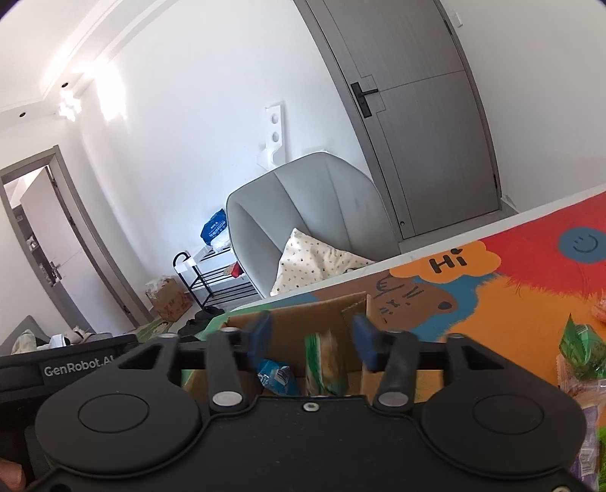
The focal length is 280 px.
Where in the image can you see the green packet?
(326, 363)

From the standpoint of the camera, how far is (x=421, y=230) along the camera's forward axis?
6.167ft

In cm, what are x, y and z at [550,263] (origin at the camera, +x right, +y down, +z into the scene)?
(30.5, 1.8, 26.5)

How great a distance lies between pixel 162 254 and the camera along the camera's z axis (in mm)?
2288

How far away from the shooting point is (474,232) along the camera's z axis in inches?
16.02

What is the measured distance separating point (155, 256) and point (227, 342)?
2.632 metres

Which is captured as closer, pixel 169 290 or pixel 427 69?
pixel 427 69

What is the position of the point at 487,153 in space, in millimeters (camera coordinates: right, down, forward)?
(1176, -641, 1546)

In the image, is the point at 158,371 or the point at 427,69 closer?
the point at 158,371

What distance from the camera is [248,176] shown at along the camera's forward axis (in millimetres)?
1865

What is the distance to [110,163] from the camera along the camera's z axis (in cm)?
193.2

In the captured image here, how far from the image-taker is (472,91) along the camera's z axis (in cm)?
137.7

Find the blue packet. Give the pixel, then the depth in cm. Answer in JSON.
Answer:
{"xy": [275, 377], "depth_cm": 25.2}

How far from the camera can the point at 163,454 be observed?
0.117ft

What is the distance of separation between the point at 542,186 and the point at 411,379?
1556 mm

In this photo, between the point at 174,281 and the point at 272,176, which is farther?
the point at 174,281

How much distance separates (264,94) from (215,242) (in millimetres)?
1069

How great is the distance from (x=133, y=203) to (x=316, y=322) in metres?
2.447

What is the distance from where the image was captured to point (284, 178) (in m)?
0.870
